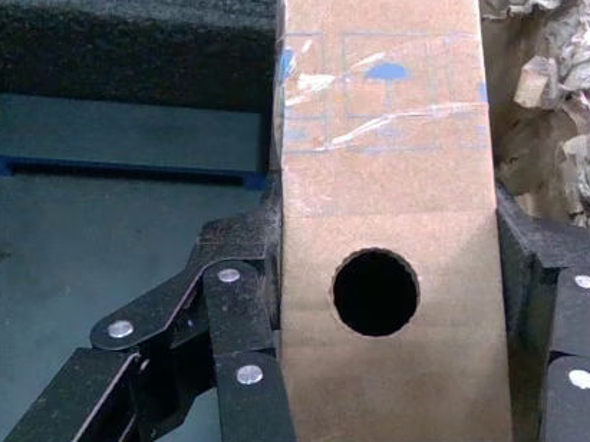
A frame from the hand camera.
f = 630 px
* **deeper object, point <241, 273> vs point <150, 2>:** point <150, 2>
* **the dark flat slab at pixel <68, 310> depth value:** 38.0 cm
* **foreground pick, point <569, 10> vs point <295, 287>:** point <295, 287>
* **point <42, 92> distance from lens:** 39.6 cm
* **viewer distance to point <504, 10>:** 20.7 cm
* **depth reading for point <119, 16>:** 33.6 cm
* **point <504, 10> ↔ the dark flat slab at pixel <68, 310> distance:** 29.5 cm
